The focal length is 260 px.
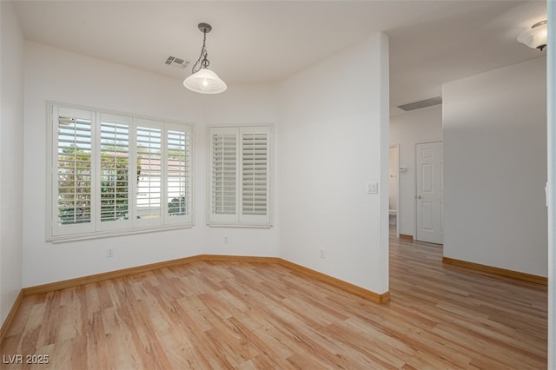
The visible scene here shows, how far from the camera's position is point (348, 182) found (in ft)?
10.4

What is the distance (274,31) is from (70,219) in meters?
3.37

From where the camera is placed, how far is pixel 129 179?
3652 millimetres

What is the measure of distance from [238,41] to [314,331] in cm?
321

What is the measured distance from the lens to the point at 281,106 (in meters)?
4.25

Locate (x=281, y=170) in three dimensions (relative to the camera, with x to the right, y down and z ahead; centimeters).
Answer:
(7, -24, 424)

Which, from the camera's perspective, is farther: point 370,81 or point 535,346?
point 370,81

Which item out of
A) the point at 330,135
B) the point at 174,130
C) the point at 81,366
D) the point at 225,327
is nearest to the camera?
the point at 81,366

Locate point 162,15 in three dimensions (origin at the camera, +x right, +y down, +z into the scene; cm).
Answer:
(-117, -171, 256)

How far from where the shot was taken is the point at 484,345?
2102 millimetres

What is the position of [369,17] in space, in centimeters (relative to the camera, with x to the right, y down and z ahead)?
(94, -171, 261)

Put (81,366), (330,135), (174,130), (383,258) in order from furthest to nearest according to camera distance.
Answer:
1. (174,130)
2. (330,135)
3. (383,258)
4. (81,366)

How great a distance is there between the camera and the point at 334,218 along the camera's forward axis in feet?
11.0

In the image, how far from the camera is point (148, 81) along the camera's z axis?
386 centimetres

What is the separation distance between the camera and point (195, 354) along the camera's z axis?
6.48 ft

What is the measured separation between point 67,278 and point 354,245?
3.60 metres

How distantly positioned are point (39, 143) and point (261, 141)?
286 cm

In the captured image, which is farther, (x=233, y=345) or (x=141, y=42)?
(x=141, y=42)

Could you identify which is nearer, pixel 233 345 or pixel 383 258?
pixel 233 345

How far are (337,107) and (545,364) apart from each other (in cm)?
298

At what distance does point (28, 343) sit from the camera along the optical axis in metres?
2.11

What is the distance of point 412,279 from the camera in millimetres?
3508

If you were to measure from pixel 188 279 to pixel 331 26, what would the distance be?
3570 mm
